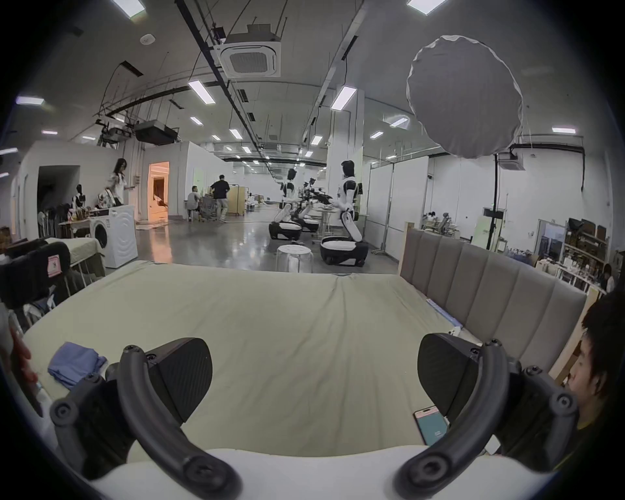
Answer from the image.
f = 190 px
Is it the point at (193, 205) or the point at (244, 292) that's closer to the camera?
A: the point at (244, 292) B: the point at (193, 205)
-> A
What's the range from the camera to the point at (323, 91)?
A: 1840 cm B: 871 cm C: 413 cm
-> C
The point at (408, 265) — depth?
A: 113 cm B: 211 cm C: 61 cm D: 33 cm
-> A
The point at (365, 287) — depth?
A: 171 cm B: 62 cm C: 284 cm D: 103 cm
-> D
